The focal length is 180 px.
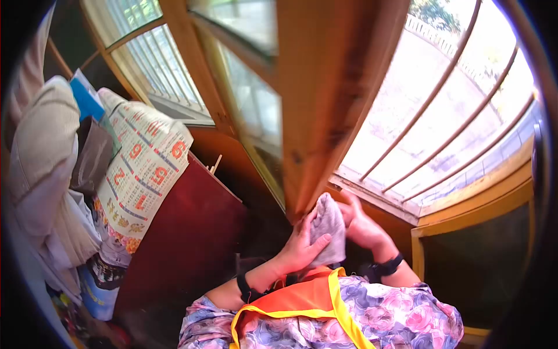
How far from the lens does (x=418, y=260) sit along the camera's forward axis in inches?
17.87

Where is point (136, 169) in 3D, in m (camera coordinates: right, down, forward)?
(-0.234, 0.006, 0.237)

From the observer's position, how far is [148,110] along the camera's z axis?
0.303 m

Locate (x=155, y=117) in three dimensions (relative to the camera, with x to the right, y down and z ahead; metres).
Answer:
(-0.237, -0.097, 0.289)

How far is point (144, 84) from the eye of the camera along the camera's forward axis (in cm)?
92.9

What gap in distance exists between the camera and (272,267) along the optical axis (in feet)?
0.997

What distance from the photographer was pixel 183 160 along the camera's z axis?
0.312 m

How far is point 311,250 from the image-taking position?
312 millimetres

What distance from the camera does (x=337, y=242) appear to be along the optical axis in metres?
0.304

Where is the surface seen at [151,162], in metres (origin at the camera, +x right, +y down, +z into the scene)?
(-0.203, -0.007, 0.244)

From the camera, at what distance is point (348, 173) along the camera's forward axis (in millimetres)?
659

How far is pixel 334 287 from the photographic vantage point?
0.747 feet
